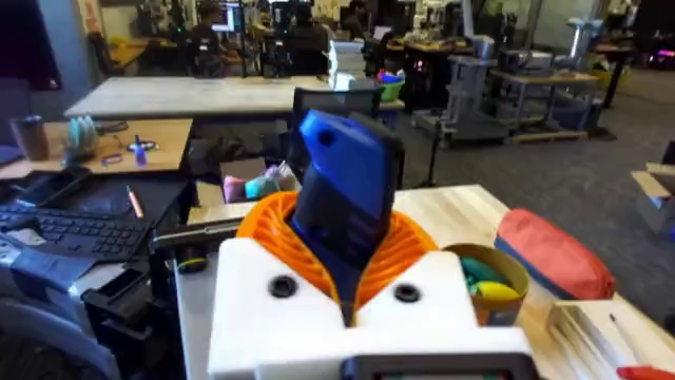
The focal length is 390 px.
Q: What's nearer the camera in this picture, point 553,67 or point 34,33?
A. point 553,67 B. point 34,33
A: B
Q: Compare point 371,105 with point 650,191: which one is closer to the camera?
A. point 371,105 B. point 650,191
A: A
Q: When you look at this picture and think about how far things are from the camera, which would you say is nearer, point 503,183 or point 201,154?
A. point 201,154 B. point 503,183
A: A
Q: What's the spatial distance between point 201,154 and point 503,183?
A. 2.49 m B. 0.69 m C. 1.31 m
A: A
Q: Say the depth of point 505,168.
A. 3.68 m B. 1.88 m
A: A
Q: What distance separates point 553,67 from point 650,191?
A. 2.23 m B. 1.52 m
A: A
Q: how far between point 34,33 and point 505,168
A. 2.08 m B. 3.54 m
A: B
